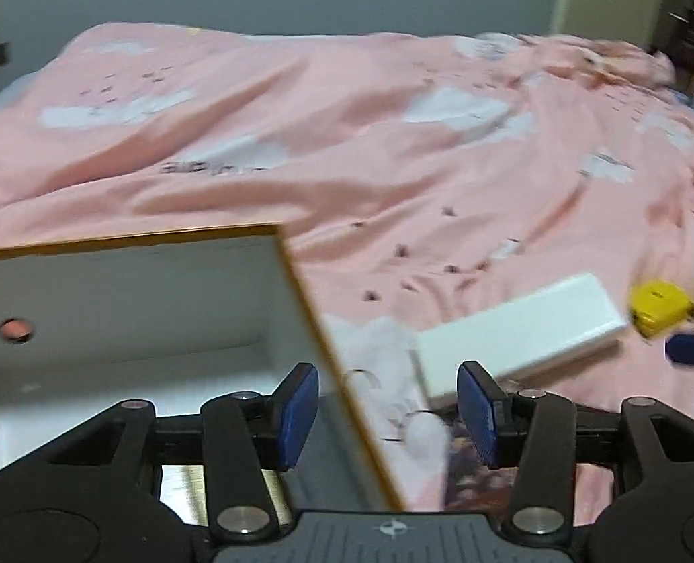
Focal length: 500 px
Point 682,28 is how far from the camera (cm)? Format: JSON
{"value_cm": 335.0}

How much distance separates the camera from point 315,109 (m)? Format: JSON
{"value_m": 0.584}

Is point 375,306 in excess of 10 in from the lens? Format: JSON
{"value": true}

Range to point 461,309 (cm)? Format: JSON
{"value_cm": 40.3}

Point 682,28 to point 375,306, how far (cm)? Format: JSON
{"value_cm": 478.3}

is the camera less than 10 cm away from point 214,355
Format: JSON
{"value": false}

